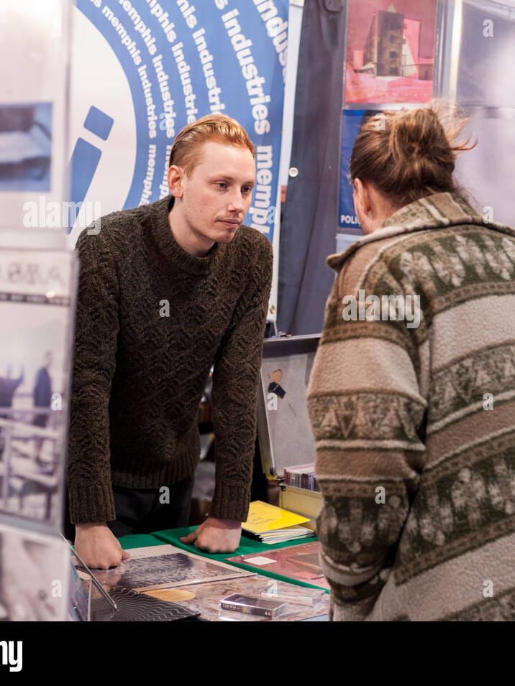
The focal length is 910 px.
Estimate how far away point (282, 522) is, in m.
2.557
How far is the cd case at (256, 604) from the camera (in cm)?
187.8
